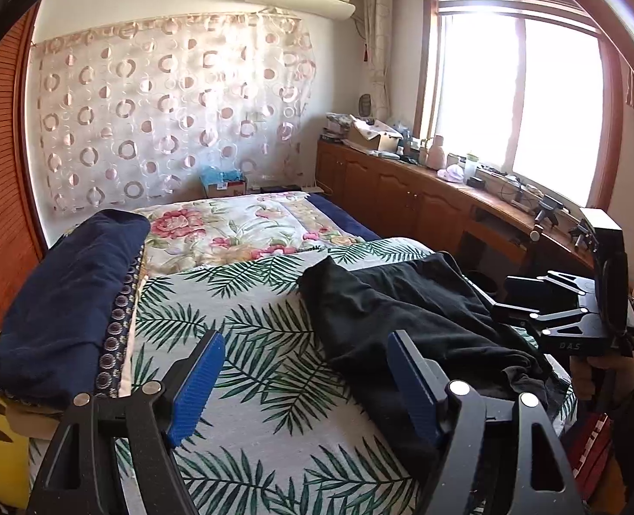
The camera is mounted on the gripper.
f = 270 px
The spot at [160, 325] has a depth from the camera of 26 cm.
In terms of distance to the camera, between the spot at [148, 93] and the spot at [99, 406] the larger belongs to the spot at [148, 93].
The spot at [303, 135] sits 199 cm from the camera.
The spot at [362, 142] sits 171 cm from the camera.
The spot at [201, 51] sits 129 cm from the camera.
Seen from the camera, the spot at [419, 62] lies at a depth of 145 cm.
